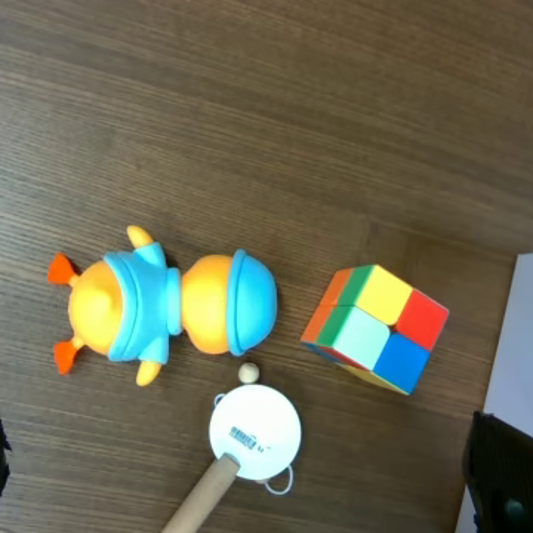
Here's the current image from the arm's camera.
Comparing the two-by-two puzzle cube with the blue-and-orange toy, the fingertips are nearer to the blue-and-orange toy.
